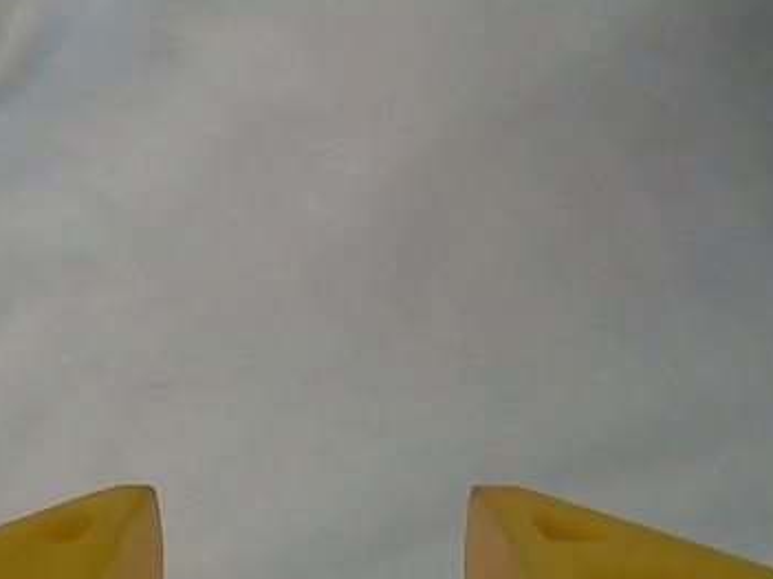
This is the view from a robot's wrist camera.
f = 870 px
(1) How far away from the viewer does the cloth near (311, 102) sit? No need to be exact.
Solution: approximately 215 millimetres
